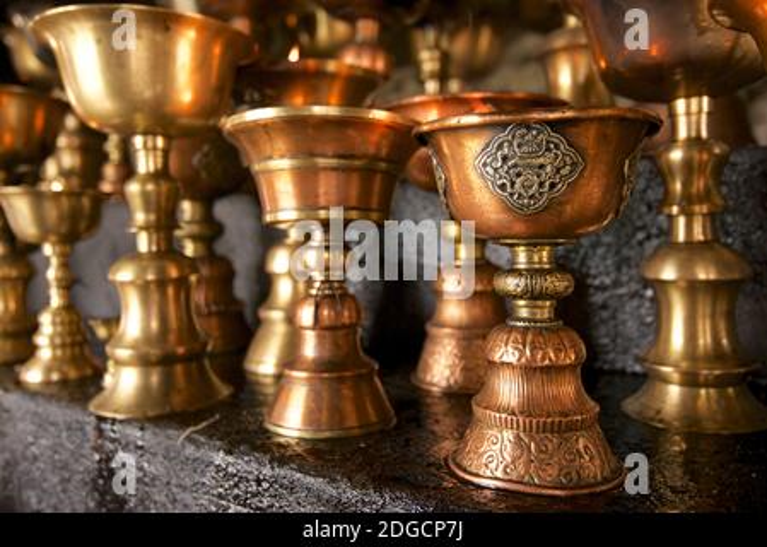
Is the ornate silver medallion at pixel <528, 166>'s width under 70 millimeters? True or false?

true

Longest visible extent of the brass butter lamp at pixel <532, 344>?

about 157 millimeters

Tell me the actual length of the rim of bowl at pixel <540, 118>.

about 94 millimeters

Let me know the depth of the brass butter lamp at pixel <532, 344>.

about 429 millimeters

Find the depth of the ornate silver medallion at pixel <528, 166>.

about 403 millimeters

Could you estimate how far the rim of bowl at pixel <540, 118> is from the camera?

about 396 millimeters

